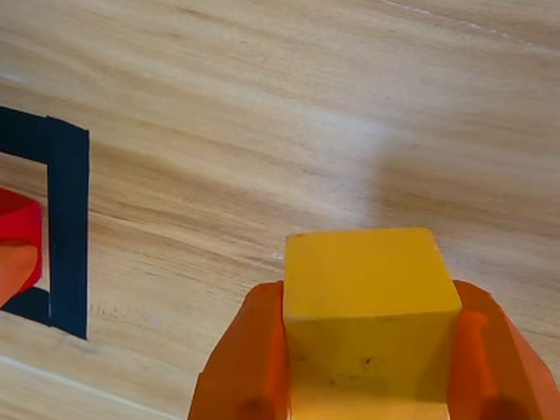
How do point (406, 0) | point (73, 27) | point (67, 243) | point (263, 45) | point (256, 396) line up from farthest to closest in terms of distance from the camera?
1. point (67, 243)
2. point (73, 27)
3. point (263, 45)
4. point (406, 0)
5. point (256, 396)

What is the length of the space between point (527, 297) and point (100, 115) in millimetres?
179

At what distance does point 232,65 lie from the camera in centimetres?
20.9

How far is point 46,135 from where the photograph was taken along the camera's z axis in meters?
0.246

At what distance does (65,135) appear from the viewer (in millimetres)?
243

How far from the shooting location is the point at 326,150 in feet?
0.676

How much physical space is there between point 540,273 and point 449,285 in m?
0.083

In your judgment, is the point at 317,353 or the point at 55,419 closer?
the point at 317,353

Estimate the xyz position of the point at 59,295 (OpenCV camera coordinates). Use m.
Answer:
(-0.102, 0.040, 0.271)

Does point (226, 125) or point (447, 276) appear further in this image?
point (226, 125)

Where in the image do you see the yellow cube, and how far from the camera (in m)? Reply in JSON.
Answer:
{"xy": [365, 309], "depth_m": 0.124}

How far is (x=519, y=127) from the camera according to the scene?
18.1 cm

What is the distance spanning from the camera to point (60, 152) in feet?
0.806

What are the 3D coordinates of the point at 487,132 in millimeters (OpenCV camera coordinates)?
(70, -26, 185)

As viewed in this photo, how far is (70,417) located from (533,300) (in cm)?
23.8

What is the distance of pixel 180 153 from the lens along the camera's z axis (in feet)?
0.745

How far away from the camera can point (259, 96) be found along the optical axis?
0.686ft

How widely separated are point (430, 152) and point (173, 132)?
98 mm
